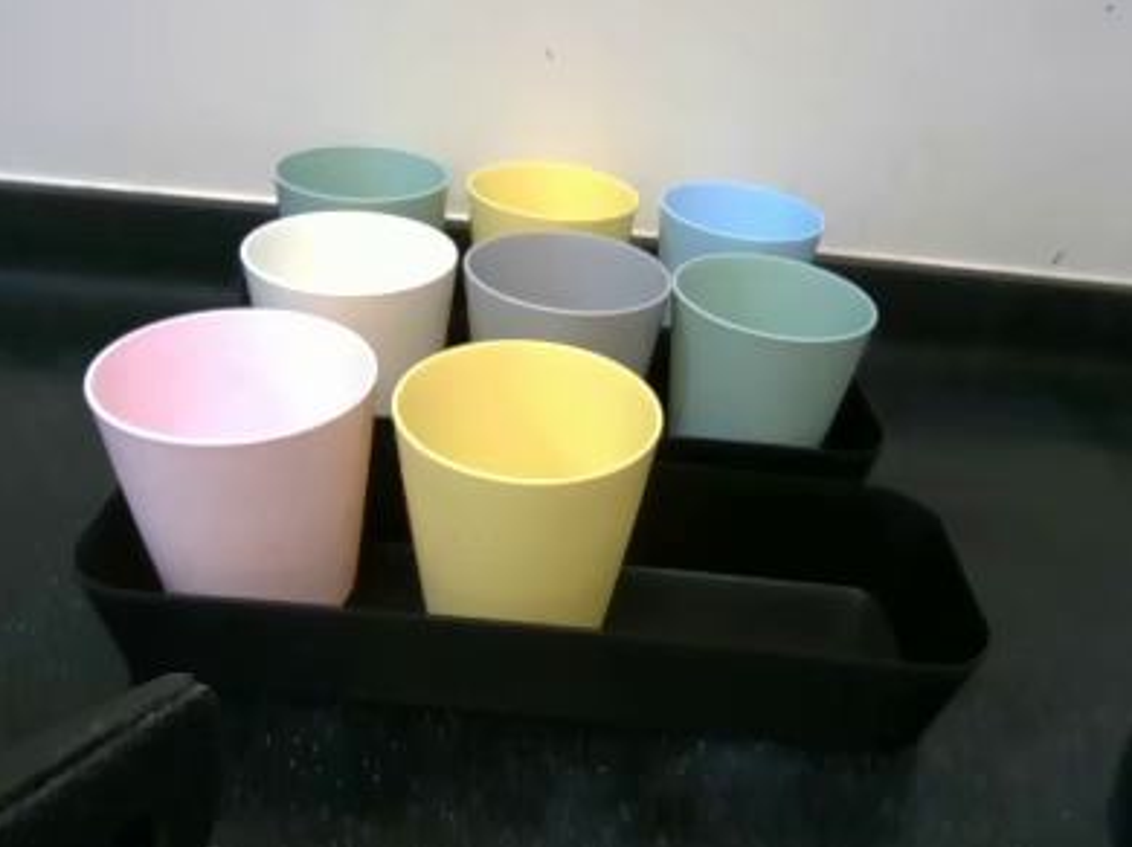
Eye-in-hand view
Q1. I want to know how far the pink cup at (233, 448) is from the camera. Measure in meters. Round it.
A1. About 0.23m from the camera.

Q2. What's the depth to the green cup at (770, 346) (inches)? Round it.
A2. About 12in.

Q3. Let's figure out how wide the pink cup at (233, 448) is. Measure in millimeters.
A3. Close to 64mm.

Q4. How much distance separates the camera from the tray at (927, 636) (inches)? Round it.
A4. I'd say 12in.

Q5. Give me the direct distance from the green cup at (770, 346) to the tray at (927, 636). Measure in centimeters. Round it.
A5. It's about 11cm.

